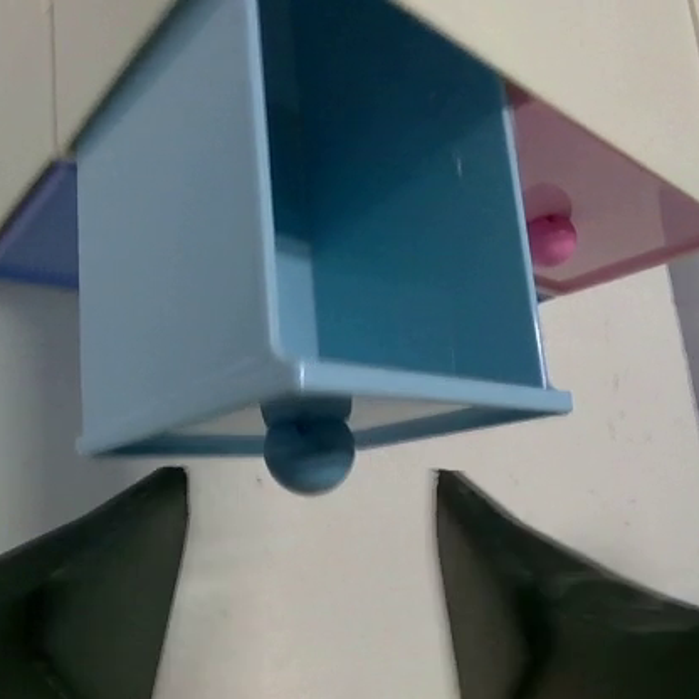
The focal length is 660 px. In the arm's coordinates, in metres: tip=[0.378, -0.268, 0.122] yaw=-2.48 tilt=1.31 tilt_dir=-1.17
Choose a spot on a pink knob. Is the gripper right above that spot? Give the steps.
Pink knob: pixel (551, 234)
Going straight down, the gripper lands at: (308, 483)
Gap right in the image: about 0.083 m
Gap up in the image: about 0.092 m
Image right, in the arm's axes = (cos(yaw), sin(yaw)) = (cos(-2.48), sin(-2.48)) = (-0.789, -0.614)
Image up, in the arm's axes = (-sin(yaw), cos(yaw)) = (0.614, -0.789)
Move = gap right * image right + gap up * image up = 0.083 * (-0.789, -0.614) + 0.092 * (0.614, -0.789) = (-0.009, -0.124) m
Goal = tip + move = (0.378, -0.268) + (-0.009, -0.124) = (0.369, -0.392) m
Length of the move = sqrt((-0.009)^2 + (-0.124)^2) = 0.124 m
Lined up (within 0.02 m)? 0.124 >= 0.02, so no
